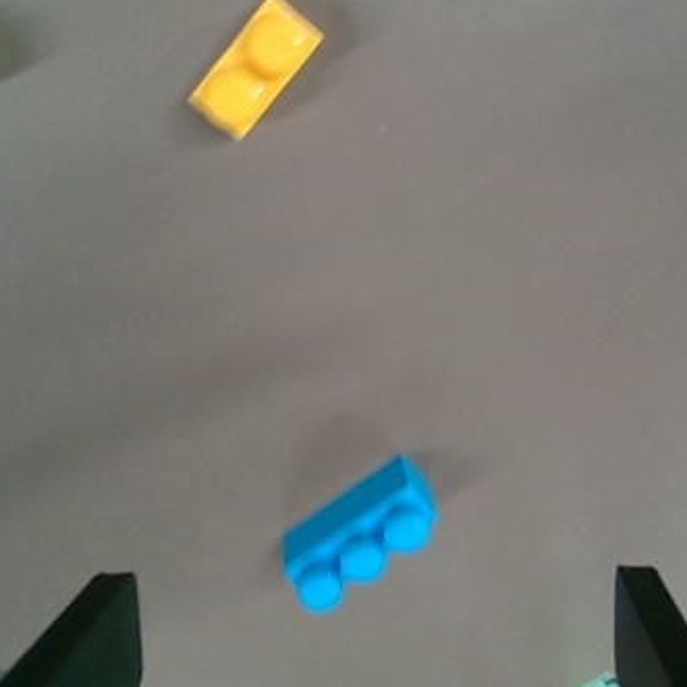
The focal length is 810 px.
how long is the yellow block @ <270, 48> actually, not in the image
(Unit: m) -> 0.064 m.
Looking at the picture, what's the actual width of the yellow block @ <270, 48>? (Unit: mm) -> 29 mm.
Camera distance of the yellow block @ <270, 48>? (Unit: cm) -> 36.4 cm.
